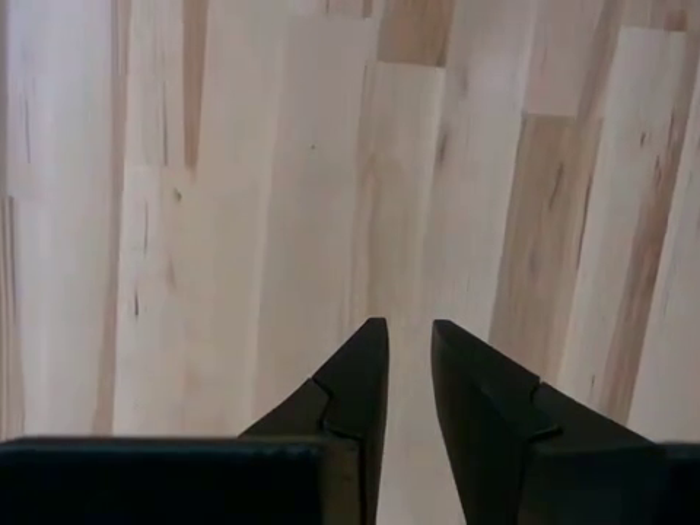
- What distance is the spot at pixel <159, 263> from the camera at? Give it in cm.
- around 28.7 cm
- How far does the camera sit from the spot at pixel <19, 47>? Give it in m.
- around 0.279 m
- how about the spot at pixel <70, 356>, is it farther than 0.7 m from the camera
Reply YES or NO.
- NO
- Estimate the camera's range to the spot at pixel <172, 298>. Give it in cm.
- around 28.8 cm
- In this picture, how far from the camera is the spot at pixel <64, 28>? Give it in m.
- around 0.276 m
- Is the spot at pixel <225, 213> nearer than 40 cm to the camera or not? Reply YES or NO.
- YES
